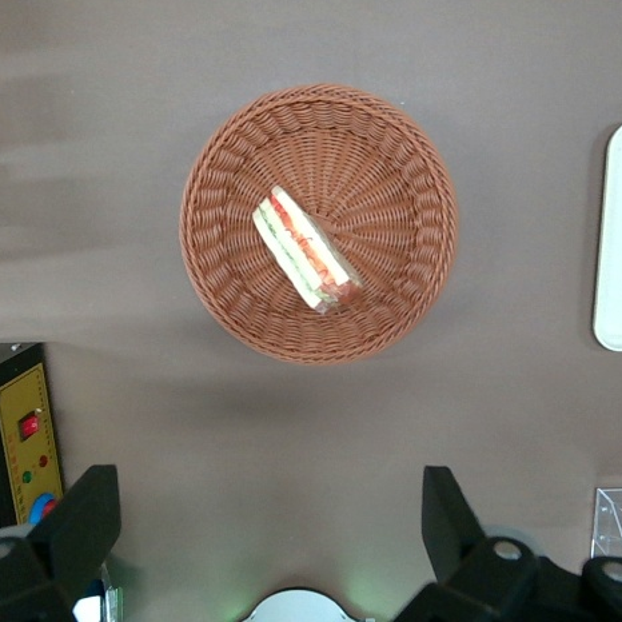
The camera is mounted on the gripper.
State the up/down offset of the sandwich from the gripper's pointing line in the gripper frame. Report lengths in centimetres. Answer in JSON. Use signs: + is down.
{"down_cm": -5.2}
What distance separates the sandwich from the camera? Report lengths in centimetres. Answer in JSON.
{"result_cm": 50.9}
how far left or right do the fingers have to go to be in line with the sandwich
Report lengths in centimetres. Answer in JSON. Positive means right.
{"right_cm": 0.7}
